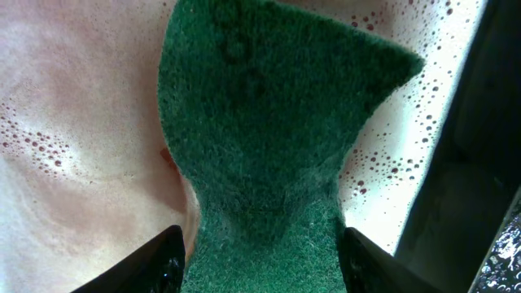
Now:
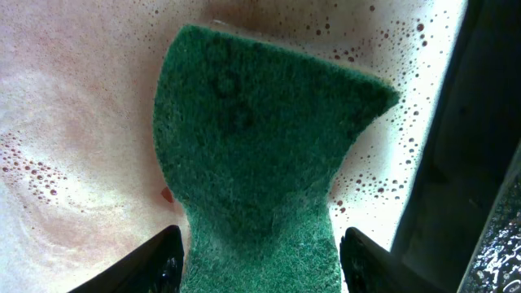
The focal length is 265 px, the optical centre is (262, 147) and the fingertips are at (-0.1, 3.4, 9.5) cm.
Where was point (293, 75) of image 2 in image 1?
[309, 38]
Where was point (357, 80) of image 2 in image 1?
[379, 45]
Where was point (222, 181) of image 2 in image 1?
[231, 155]
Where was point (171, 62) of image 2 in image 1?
[176, 24]
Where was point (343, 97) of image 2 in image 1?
[363, 64]
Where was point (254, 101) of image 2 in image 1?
[266, 67]
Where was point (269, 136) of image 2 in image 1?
[283, 106]
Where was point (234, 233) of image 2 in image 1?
[243, 211]
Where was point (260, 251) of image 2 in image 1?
[271, 231]
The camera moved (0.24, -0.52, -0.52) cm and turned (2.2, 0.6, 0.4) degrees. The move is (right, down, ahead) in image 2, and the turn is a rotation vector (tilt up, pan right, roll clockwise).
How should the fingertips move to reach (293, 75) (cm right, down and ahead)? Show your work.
In image 1: (309, 38)
Lens distortion: small
Without the rotation = (309, 38) rotated by (-2.2, -0.6, -0.4) degrees = (305, 50)
Parallax in y = 50 - 75 = -25 px
Pixels from centre = 50 - 147 = -97 px
Depth = (focal length * move down - pixels from centre * move ahead) / parallax = (265 * (-0.52) - (-97) * (-0.52)) / (-25) = (-137.8 - 50.44) / (-25) = -188.24 / (-25) = 7.5 cm
Right of the camera = (x - centre x) * depth / focal length = (293 - 262) * 7.5 / 265 = 0.9 cm
Down from the camera = (y - centre y) * depth / focal length = (75 - 147) * 7.5 / 265 = -2.0 cm
Offset = (right, down, depth) - fingertips = (0.9, -2.0, 7.5) - (-0.1, 3.4, 9.5) = (1.0, -5.4, -2.0) cm
If I closed now, would that point be between the fingertips? no
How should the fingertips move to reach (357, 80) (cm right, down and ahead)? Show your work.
In image 1: (379, 45)
Lens distortion: small
Without the rotation = (379, 45) rotated by (-2.2, -0.6, -0.4) degrees = (373, 56)
Parallax in y = 56 - 80 = -24 px
Pixels from centre = 56 - 147 = -91 px
Depth = (focal length * move down - pixels from centre * move ahead) / parallax = (265 * (-0.52) - (-91) * (-0.52)) / (-24) = (-137.8 - 47.32) / (-24) = -185.12 / (-24) = 7.7 cm
Right of the camera = (x - centre x) * depth / focal length = (357 - 262) * 7.7 / 265 = 2.8 cm
Down from the camera = (y - centre y) * depth / focal length = (80 - 147) * 7.7 / 265 = -1.9 cm
Offset = (right, down, depth) - fingertips = (2.8, -1.9, 7.7) - (-0.1, 3.4, 9.5) = (2.9, -5.3, -1.8) cm
If I closed now, would that point be between the fingertips? no
